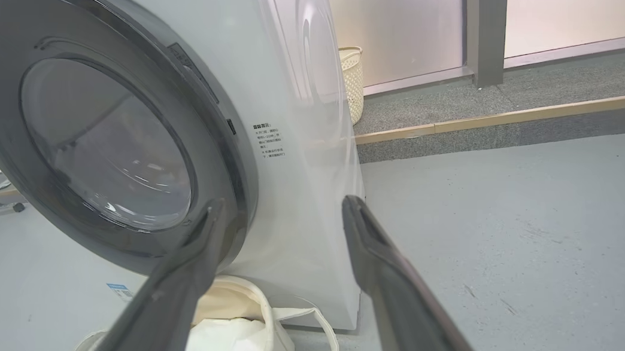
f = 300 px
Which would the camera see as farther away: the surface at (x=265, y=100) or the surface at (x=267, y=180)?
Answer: the surface at (x=267, y=180)
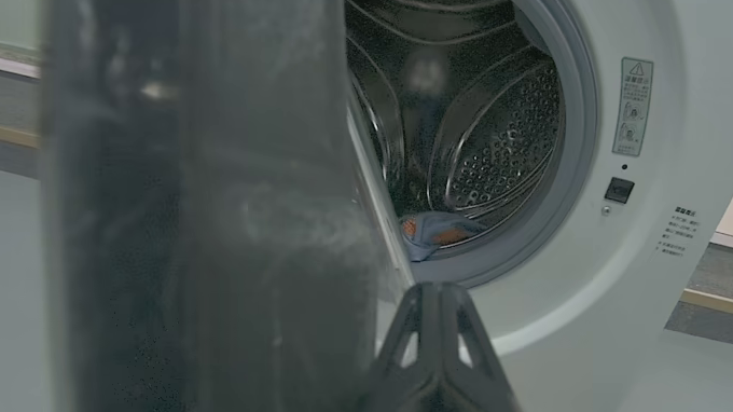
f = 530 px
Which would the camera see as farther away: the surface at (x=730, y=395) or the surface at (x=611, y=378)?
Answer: the surface at (x=730, y=395)
